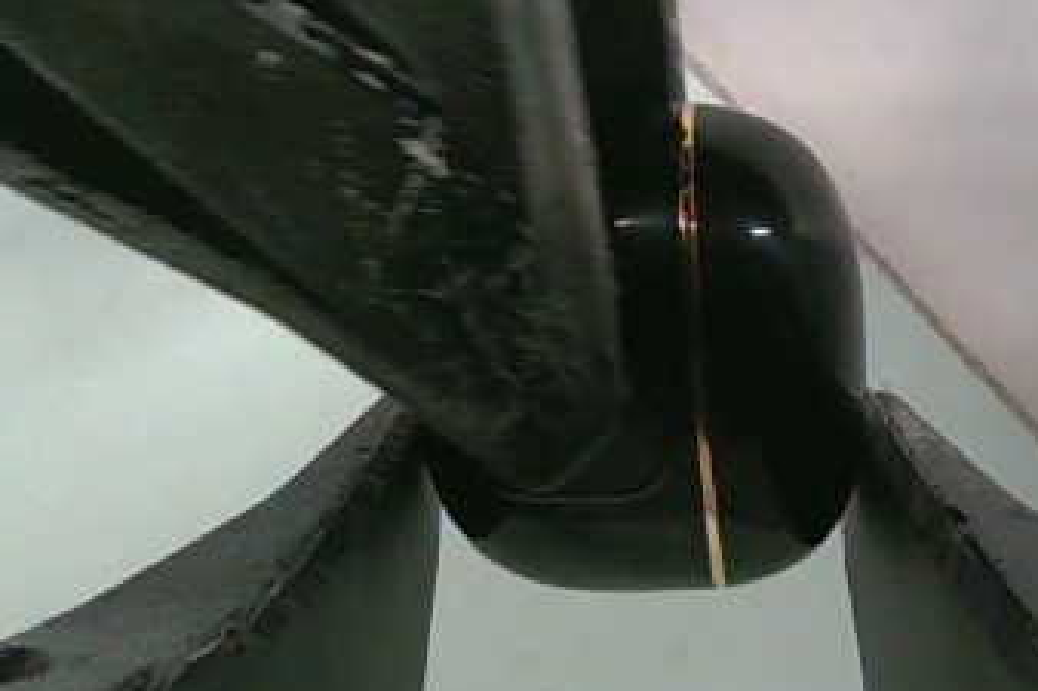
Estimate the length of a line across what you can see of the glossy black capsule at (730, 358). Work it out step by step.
True span: about 4.6 cm
Edge pixels: (562, 584), (843, 208)
Span in pixels = sqrt((843 - 562)^2 + (584 - 208)^2) = 469 px
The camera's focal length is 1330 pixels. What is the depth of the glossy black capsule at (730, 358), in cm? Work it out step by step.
Depth = focal length * true span / span in pixels = 1330 * 4.6 / 469 = 13.0 cm
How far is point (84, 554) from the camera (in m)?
0.427
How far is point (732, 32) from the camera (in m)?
0.620
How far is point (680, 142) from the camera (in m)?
0.119
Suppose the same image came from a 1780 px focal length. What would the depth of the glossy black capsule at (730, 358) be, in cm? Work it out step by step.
Depth = focal length * true span / span in pixels = 1780 * 4.6 / 469 = 17.5 cm
